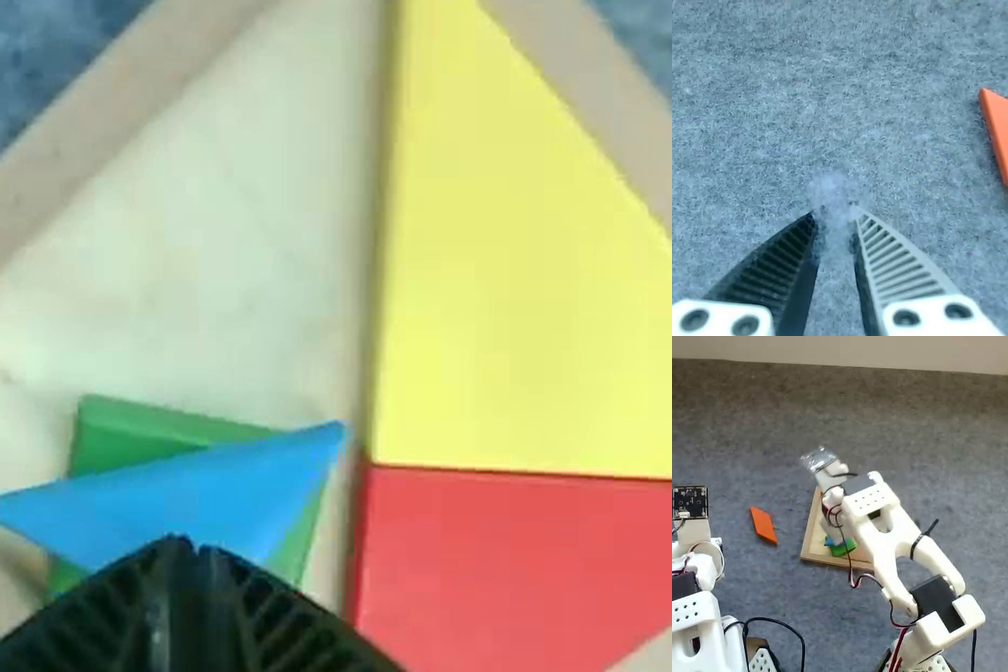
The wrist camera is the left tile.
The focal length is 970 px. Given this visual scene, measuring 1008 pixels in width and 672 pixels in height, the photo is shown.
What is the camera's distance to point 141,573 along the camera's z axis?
0.109 meters

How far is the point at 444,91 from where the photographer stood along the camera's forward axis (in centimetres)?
12.2

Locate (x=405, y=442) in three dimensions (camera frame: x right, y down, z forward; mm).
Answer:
(9, 14, 133)

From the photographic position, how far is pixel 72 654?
0.097 meters

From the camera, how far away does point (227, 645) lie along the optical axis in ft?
0.360

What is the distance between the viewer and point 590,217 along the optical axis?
127 mm

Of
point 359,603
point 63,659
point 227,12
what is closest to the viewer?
point 63,659

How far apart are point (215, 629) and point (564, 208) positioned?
0.068 metres

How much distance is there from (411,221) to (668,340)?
0.038 meters

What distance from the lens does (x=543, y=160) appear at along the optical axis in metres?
0.125

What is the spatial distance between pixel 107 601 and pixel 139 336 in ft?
0.135

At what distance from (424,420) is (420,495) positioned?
11 mm

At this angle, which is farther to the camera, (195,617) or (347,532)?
(347,532)

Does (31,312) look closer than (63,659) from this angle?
No

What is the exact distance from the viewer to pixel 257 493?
5.14 inches

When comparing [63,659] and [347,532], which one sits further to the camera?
[347,532]

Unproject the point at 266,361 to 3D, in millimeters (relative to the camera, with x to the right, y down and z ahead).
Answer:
(-10, 4, 136)

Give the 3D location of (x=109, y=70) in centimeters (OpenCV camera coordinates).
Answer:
(-2.8, -3.2, 11.9)

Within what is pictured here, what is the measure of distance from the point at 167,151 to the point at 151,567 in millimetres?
53

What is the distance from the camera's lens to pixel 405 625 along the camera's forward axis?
140mm

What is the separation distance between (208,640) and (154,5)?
0.076m

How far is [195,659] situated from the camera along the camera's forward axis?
0.367 feet

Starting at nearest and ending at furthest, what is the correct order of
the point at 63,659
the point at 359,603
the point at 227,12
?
1. the point at 63,659
2. the point at 227,12
3. the point at 359,603
